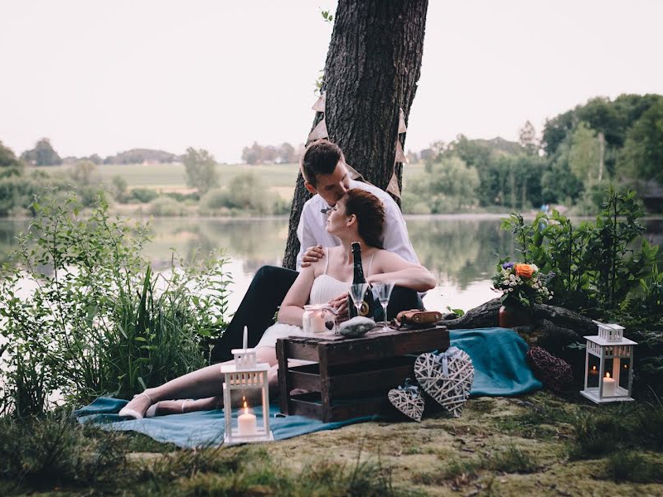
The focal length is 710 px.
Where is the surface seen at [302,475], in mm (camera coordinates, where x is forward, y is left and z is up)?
(2276, 92, -732)

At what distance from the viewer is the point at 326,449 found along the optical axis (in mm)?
2695

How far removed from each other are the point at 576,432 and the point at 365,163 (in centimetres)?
251

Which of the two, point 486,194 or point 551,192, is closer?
point 486,194

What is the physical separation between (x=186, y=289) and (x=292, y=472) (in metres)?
2.44

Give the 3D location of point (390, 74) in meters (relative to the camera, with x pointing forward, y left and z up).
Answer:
(4.86, -0.41, 1.20)

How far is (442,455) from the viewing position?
2.65m

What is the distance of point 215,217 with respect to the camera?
11.0m

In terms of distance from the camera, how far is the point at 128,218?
4831 mm

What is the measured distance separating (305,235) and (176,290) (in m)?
0.94

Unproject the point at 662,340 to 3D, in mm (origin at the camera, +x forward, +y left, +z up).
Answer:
(3827, -1771, -490)

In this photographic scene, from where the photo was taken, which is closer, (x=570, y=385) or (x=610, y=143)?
(x=570, y=385)

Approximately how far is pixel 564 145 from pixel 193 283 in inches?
775

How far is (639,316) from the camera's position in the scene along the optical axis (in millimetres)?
4258

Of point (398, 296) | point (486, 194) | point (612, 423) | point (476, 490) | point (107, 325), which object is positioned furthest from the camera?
point (486, 194)

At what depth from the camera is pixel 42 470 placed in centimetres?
229

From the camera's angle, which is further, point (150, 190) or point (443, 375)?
point (150, 190)

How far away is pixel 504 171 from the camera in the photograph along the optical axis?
19071 millimetres

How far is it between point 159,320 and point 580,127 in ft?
67.0

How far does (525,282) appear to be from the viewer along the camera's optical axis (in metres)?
4.31

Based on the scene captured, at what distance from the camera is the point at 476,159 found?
18.4 m

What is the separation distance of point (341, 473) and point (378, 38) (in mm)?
3389

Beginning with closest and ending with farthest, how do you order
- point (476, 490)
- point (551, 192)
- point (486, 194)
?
1. point (476, 490)
2. point (486, 194)
3. point (551, 192)
